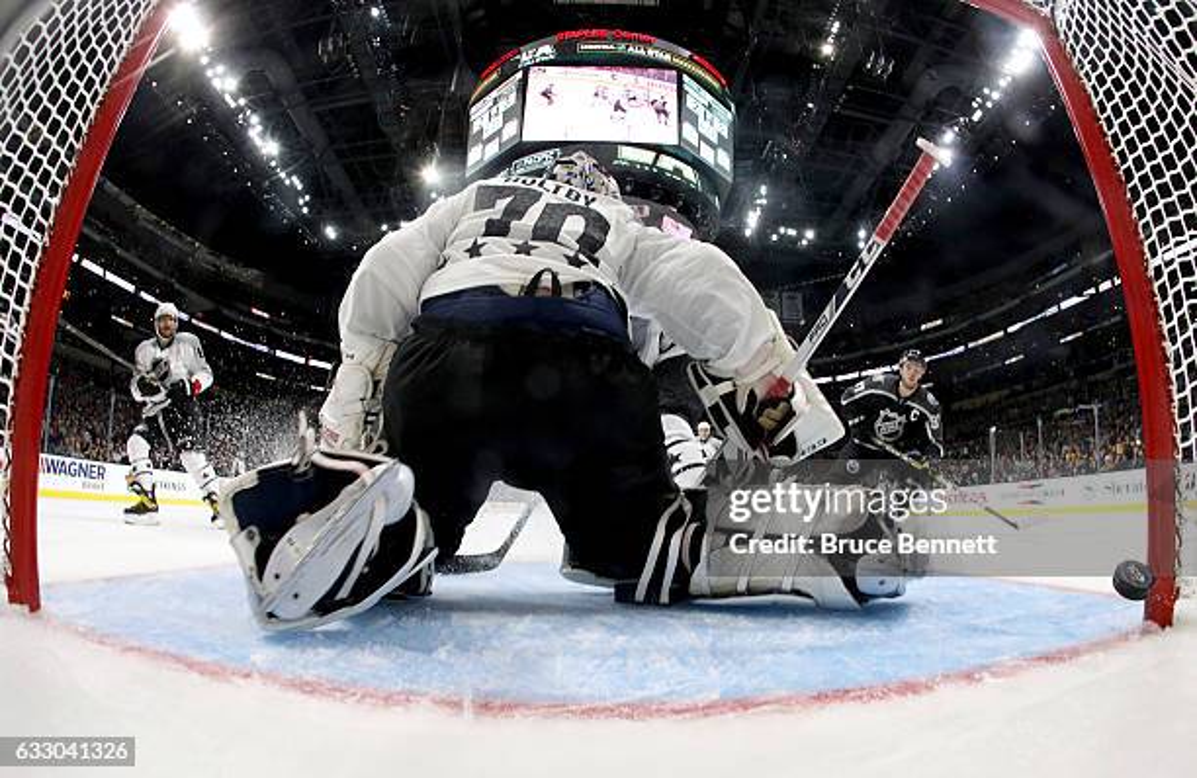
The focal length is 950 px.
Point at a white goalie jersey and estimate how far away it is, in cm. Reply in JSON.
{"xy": [517, 255], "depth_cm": 210.2}
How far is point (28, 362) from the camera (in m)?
1.885
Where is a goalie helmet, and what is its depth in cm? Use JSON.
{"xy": [583, 174], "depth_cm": 252.3}
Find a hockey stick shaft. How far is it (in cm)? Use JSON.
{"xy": [871, 253], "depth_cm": 231.2}
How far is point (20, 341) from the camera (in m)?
1.892
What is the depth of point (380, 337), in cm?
227.6
